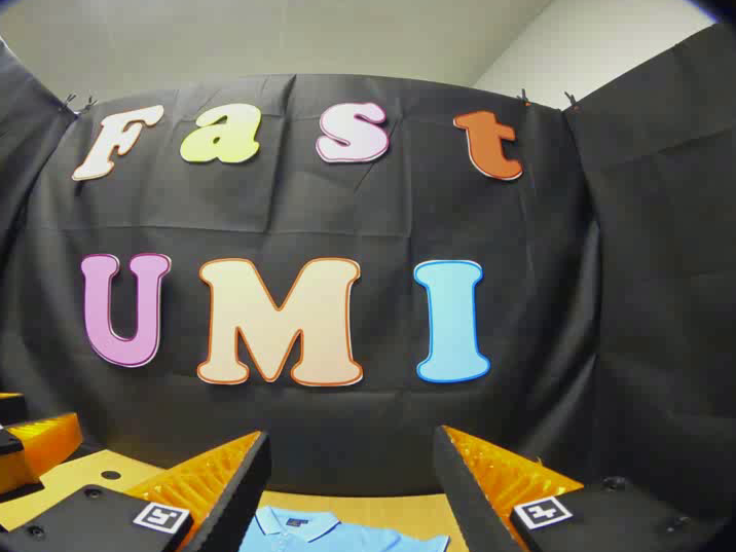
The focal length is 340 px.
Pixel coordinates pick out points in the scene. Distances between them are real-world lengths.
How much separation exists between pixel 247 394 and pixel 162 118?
2.948ft

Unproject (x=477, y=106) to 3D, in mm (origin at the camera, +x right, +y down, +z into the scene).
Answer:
(400, -695, 991)

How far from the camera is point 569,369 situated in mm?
709

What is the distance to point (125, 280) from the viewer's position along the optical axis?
0.611 metres

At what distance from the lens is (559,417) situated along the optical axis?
679 millimetres

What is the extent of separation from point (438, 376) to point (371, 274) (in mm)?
296

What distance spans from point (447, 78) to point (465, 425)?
273.4cm

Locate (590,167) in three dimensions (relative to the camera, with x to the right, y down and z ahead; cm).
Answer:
(80.2, -44.9, 91.7)

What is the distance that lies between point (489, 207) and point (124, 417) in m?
1.114

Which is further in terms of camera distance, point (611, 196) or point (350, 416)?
point (611, 196)

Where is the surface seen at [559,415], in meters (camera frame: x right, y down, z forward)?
(0.509, 0.408, 0.680)

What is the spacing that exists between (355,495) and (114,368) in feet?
2.127

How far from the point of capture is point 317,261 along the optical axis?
2.366 ft

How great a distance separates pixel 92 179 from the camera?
616mm

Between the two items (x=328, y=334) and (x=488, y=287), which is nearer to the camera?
(x=328, y=334)

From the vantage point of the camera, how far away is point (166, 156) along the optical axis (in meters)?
0.716

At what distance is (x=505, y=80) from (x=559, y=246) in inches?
68.61

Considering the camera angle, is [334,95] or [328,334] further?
[334,95]

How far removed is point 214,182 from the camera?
2.393ft

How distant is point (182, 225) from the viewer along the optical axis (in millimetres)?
685

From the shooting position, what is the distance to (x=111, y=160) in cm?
64.8
